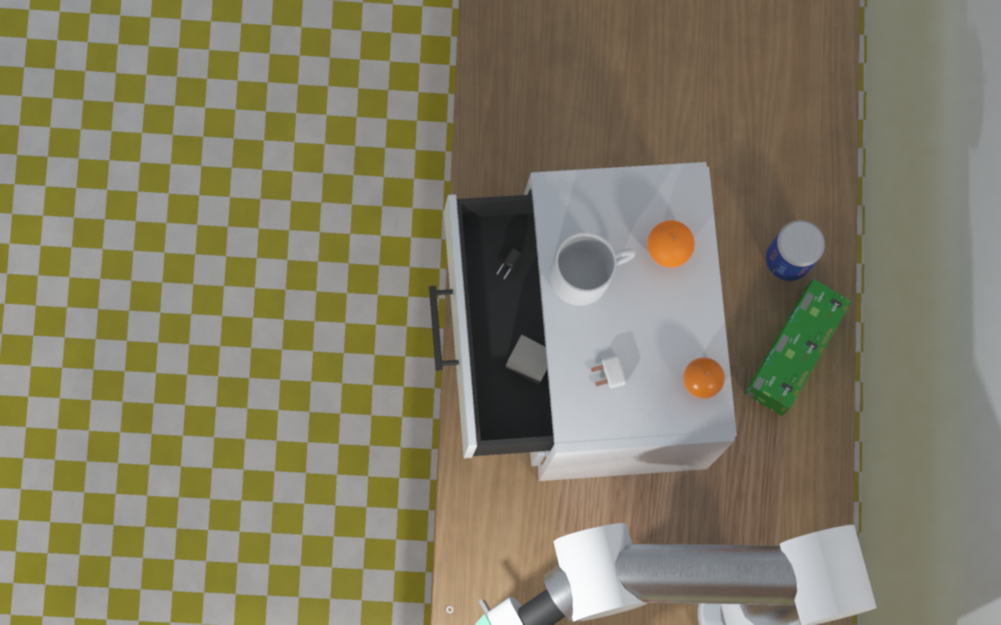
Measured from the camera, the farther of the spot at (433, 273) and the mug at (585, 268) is the spot at (433, 273).
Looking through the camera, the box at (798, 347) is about 4.11 m away.
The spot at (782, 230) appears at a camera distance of 4.11 m.
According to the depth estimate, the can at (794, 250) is 4.10 m from the camera.
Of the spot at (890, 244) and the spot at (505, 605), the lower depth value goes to the spot at (505, 605).
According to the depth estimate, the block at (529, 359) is 3.93 m from the camera.
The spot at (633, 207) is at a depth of 3.93 m.
